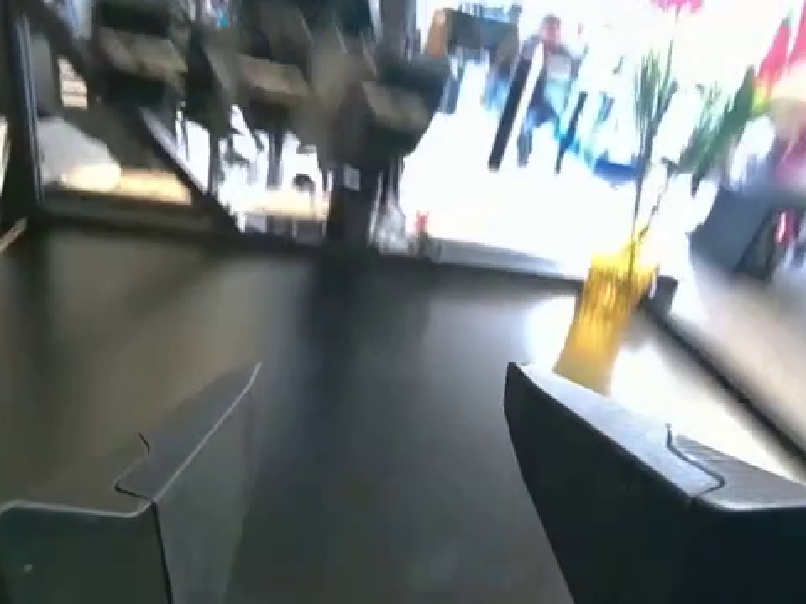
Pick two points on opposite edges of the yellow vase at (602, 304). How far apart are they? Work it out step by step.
Actual size ≈ 6.0 cm
Endpoints: (580, 296), (630, 316)
Apparent size = √((630 − 580)² + (316 − 296)²) = 54 px
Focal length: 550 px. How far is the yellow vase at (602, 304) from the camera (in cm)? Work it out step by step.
Distance = focal length × actual size / apparent size = 550 × 6.0 / 54 = 61.1 cm
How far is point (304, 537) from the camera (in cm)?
31.2
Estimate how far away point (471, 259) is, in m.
0.658
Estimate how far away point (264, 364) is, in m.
0.445
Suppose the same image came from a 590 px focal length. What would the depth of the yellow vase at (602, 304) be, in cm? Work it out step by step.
Distance = focal length × actual size / apparent size = 590 × 6.0 / 54 = 65.6 cm
